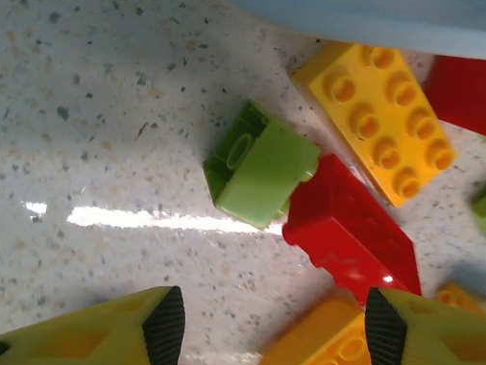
Prompt: After rotating the image 360 degrees, does the orange-yellow brick at pixel 364,85 appear to the left of the small green brick at pixel 262,159?
A) no
B) yes
Response: A) no

Prompt: Suppose the image were accidentally flipped horizontally. Would the small green brick at pixel 262,159 then show up to the right or left of the orange-yellow brick at pixel 364,85?
A) right
B) left
Response: A) right

